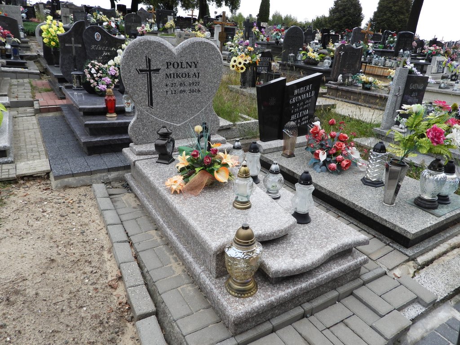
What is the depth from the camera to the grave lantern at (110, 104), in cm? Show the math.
Opposite edges: (109, 87), (111, 117)
Actual size parallel to the image plane ≈ 33.1 cm
Size in pixels = √((111 - 109)² + (117 - 87)²) = 30 px
Focal length ≈ 320 px
Distance = focal length × actual size / size in pixels = 320 × 33.1 / 30 = 353.1 cm
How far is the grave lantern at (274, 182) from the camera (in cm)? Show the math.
Opposite edges: (277, 162), (269, 196)
Actual size parallel to the image plane ≈ 24.5 cm
Size in pixels = √((277 - 269)² + (196 - 162)²) = 35 px
Distance = focal length × actual size / size in pixels = 320 × 24.5 / 35 = 224.0 cm
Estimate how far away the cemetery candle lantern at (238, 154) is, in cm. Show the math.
Opposite edges: (237, 138), (238, 167)
Actual size parallel to the image plane ≈ 24.8 cm
Size in pixels = √((238 - 237)² + (167 - 138)²) = 29 px
Distance = focal length × actual size / size in pixels = 320 × 24.8 / 29 = 273.7 cm
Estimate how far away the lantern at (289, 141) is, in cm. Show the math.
Opposite edges: (290, 121), (288, 158)
Actual size parallel to the image plane ≈ 37.0 cm
Size in pixels = √((290 - 288)² + (158 - 121)²) = 37 px
Distance = focal length × actual size / size in pixels = 320 × 37.0 / 37 = 320.0 cm
